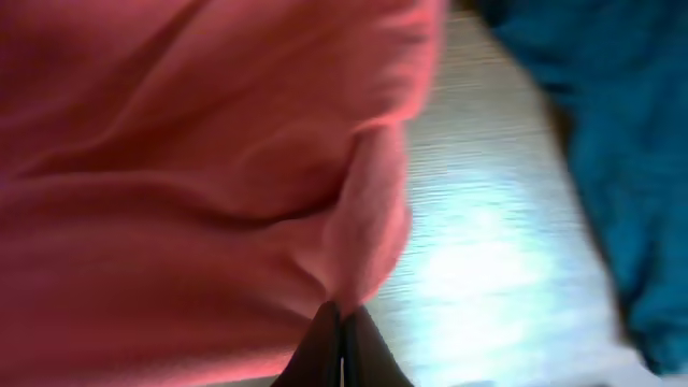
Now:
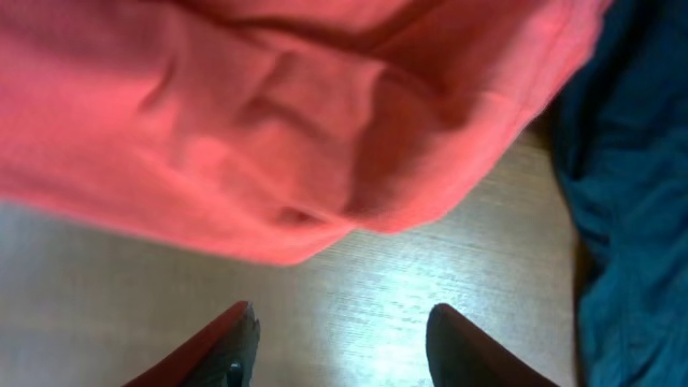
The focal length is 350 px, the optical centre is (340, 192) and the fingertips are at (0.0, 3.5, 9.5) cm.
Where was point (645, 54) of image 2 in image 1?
out of view
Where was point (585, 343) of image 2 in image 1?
[590, 209]
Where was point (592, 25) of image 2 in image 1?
out of view
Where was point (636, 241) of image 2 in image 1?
[607, 76]
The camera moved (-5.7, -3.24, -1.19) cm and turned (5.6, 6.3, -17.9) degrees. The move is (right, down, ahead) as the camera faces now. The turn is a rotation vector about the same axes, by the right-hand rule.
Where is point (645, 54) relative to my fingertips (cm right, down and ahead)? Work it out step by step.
Same point in image 1: out of view, so can't triangulate
Depth by eye ≈ 19.8 cm
Right of the camera ≈ 17.4 cm
Down from the camera ≈ -7.9 cm
From the fingertips = (right, down, depth) − fingertips = (17.4, -7.9, 19.8) − (0.0, 3.5, 9.5) = (17.4, -11.4, 10.3) cm
Between the fingers? no
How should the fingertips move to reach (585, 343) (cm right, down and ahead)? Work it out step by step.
Same point in image 1: (590, 209)
Lens distortion: small
Without the rotation = (590, 209) rotated by (-5.6, -6.3, 17.9) degrees = (519, 308)
Disparity in x = 519 − 585 = -66 px
Pixels from centre = 519 − 340 = 179 px
Depth = (focal length × move right − pixels from centre × move ahead) / disparity = (350 × (-5.7) − 179 × (-1.19)) / (-66) = (-1995 − (-213.01)) / (-66) = -1781.99 / (-66) = 27.0 cm
Right of the camera ≈ 19.1 cm
Down from the camera ≈ 11.9 cm
From the fingertips = (right, down, depth) − fingertips = (19.1, 11.9, 27.0) − (0.0, 3.5, 9.5) = (19.1, 8.4, 17.5) cm
Between the fingers? no
